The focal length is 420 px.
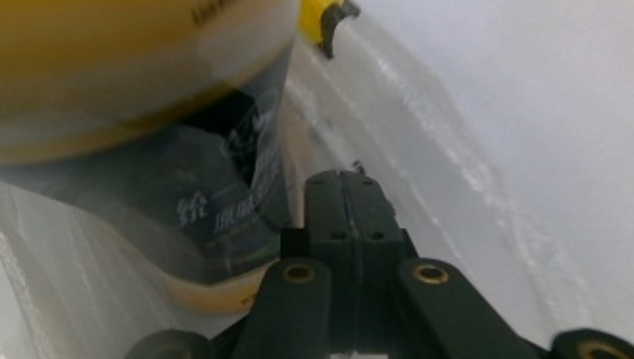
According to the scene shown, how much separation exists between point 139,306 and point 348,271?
0.326ft

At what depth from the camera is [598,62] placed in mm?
201

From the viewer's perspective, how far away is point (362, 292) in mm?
79

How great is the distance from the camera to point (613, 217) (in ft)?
0.550

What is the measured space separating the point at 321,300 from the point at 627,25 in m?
0.231

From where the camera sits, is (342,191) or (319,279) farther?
(342,191)

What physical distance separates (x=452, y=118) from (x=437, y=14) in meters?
0.064

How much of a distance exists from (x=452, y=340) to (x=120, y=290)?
132 millimetres

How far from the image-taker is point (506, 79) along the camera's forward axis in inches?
7.78

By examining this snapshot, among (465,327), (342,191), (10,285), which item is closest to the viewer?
(465,327)

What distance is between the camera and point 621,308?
0.502ft

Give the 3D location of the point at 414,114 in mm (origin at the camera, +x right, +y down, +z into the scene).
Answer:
(43, -29, 186)

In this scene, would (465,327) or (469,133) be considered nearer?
(465,327)

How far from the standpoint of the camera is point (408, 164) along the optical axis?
7.06 inches

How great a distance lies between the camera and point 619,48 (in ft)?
0.671

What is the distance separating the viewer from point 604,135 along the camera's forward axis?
0.184m

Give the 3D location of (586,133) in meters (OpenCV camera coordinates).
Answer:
(0.117, -0.020, 0.185)

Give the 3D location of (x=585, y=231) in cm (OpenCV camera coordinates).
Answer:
(10.4, 2.0, 16.5)

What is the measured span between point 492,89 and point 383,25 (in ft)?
0.204

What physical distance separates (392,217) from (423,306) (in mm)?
28

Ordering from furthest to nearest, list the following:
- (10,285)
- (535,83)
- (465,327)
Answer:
1. (535,83)
2. (10,285)
3. (465,327)

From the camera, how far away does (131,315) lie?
143 mm

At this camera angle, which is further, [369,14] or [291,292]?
[369,14]
